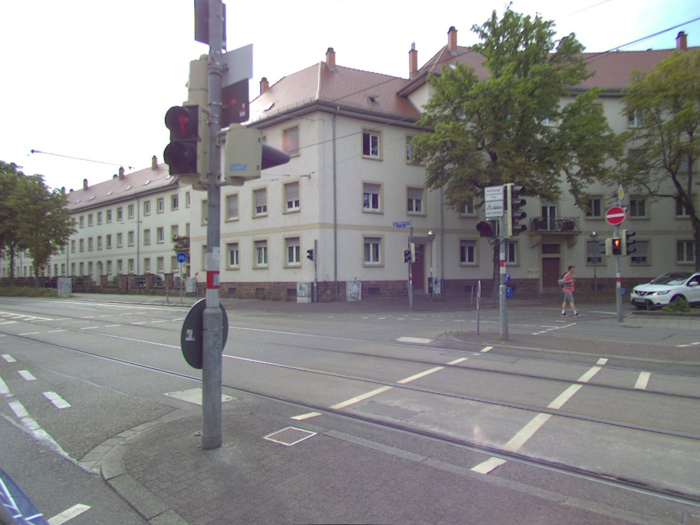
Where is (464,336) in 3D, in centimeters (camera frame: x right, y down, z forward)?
(259, 162, 990)

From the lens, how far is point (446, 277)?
26963mm

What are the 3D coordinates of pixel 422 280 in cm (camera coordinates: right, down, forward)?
(450, 109, 2717)

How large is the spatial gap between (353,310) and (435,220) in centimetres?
959

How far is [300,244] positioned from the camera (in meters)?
23.8

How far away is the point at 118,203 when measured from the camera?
5007 centimetres

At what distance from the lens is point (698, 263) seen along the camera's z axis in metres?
26.1

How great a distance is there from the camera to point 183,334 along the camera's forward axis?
37.2 ft

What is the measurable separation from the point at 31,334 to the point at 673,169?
31.0 m

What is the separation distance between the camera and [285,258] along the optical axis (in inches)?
971

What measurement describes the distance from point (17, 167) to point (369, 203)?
139 ft

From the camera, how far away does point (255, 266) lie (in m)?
26.3

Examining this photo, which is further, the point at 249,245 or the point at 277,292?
the point at 249,245

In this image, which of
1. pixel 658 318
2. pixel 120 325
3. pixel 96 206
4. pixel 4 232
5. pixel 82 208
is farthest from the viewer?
pixel 82 208

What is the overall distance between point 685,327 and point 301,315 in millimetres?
12836

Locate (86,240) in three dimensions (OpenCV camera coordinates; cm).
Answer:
(-3381, -277, 5556)

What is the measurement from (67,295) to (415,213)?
1120 inches

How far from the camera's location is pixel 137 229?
47220 millimetres

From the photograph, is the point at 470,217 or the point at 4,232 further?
the point at 4,232

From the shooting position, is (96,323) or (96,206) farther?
(96,206)

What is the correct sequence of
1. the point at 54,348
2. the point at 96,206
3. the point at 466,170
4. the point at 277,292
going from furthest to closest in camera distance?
the point at 96,206 > the point at 277,292 > the point at 466,170 > the point at 54,348

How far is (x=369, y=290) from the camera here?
24.6 m

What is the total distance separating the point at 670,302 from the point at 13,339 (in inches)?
874
